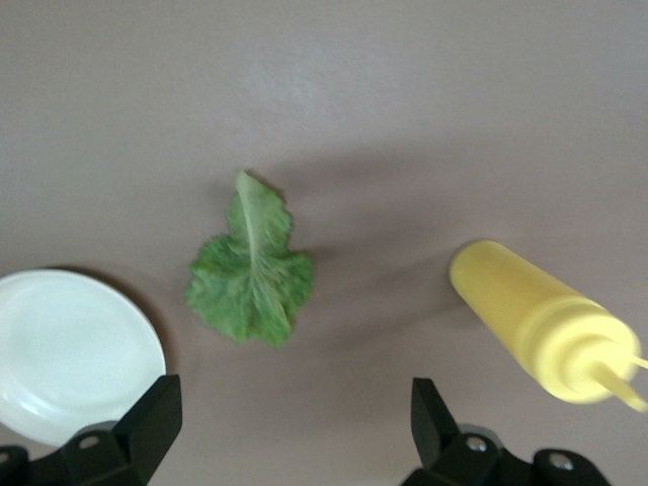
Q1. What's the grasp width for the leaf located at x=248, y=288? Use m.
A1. 0.111 m

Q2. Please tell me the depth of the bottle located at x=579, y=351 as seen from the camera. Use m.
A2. 0.228 m

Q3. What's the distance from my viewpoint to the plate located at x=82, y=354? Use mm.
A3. 405 mm

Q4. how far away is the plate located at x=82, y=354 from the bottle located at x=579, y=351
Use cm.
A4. 44.4 cm

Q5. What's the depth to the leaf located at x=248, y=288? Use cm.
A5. 37.7 cm

